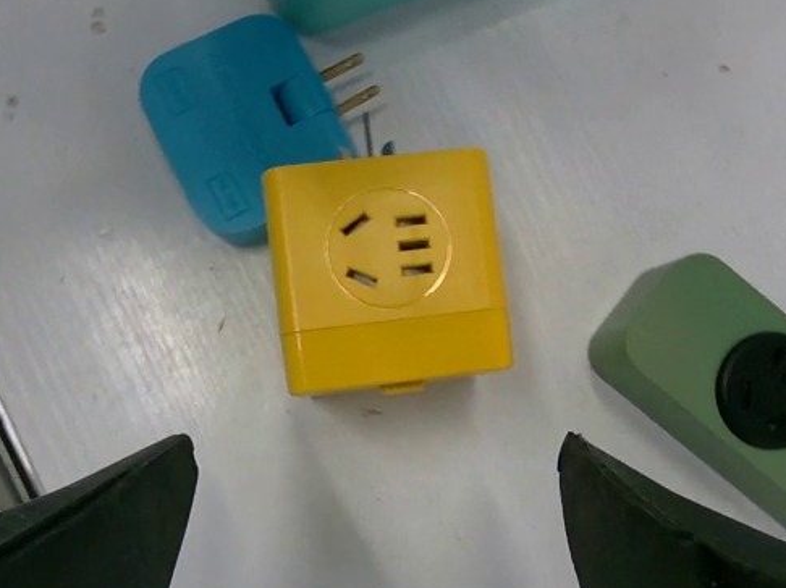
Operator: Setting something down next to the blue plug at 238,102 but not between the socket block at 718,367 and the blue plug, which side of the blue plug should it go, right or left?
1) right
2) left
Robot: 2
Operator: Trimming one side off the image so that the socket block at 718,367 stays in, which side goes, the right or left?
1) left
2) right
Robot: 1
